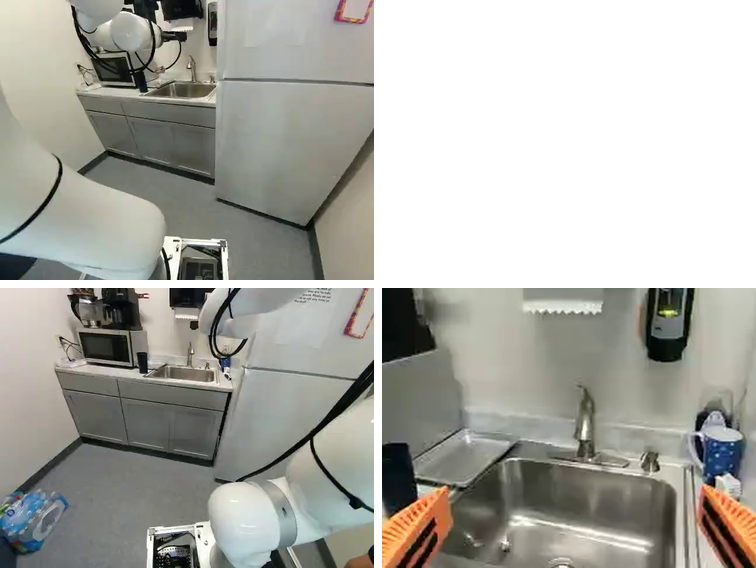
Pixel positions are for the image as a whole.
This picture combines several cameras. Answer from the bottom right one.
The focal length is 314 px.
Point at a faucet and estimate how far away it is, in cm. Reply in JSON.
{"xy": [588, 424], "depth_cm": 90.3}
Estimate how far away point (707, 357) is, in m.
0.835
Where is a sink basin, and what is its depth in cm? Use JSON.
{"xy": [559, 523], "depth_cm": 95.8}
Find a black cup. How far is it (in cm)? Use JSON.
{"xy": [393, 474], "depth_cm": 64.8}
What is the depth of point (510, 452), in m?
1.010
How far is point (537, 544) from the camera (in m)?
0.902
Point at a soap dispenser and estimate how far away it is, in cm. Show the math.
Pixel: (671, 297)
Edge pixels: (648, 294), (693, 299)
Size in the image = √((693 - 648)² + (299 - 294)²) = 45 px
True size ≈ 10.3 cm
Distance = focal length × true size / size in the image = 314 × 10.3 / 45 = 71.9 cm
